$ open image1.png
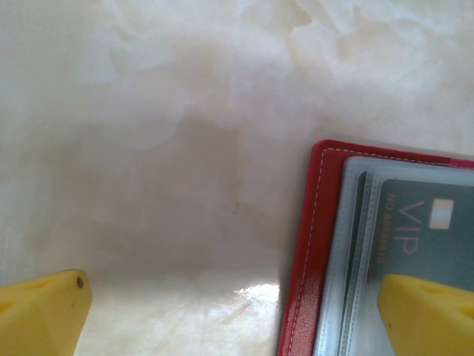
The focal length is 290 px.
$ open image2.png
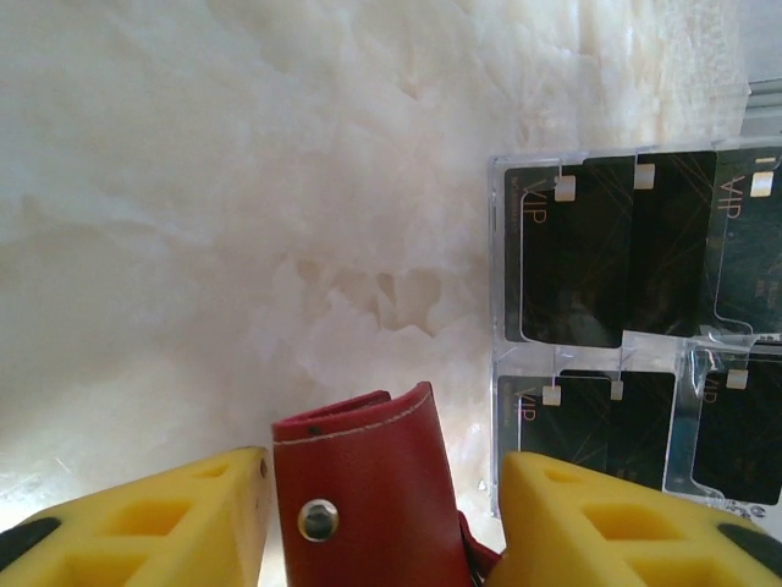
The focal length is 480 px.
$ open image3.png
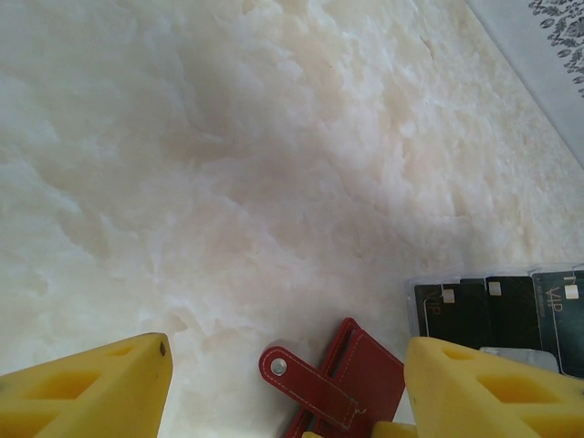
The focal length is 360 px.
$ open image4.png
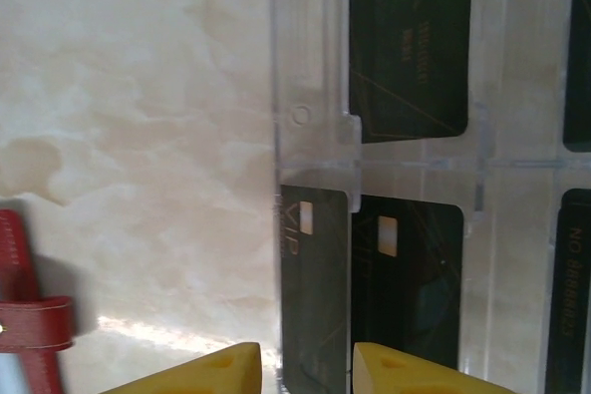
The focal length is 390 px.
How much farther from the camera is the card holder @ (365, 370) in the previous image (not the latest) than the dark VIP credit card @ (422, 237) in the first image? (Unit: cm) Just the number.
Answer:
14.0
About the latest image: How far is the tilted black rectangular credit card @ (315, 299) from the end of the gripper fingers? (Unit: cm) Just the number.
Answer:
4.3
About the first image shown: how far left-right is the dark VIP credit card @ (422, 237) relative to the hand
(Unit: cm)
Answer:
right: 6.8
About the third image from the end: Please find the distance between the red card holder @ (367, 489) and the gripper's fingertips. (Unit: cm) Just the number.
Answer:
0.5
